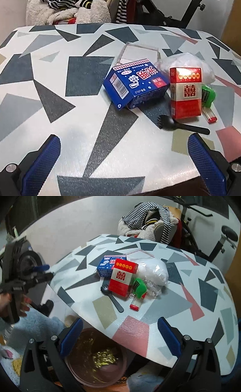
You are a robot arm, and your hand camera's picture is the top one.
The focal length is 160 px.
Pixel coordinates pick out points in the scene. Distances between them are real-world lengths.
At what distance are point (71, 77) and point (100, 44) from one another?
0.167 metres

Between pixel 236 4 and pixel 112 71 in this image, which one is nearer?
pixel 112 71

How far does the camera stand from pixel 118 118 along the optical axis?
0.266 m

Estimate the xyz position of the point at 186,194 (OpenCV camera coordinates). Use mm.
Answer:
(195, 290, 375)

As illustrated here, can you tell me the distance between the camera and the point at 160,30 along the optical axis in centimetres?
58.1

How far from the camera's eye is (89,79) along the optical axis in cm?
33.0

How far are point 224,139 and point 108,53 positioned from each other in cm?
34.9

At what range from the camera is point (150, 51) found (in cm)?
42.5

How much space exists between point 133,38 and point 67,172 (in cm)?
44.8

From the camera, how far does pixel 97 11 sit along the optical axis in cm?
65.4

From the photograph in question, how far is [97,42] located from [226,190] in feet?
1.538

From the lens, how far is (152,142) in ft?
0.781

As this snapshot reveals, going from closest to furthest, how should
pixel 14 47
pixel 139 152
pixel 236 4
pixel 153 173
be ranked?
pixel 153 173 < pixel 139 152 < pixel 14 47 < pixel 236 4

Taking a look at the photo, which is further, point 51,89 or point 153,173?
point 51,89

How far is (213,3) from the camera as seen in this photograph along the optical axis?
3.134 ft

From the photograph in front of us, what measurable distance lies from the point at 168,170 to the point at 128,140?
7.8cm

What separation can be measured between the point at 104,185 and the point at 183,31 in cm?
67.3

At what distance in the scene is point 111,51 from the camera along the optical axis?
1.377ft

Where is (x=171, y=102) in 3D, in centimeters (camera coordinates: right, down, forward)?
(8.9, 0.7, 26.7)

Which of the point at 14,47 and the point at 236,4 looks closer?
the point at 14,47

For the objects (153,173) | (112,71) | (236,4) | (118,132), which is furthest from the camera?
(236,4)

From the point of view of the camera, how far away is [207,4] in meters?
0.993

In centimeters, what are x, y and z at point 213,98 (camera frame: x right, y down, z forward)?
(18.0, 0.2, 26.9)
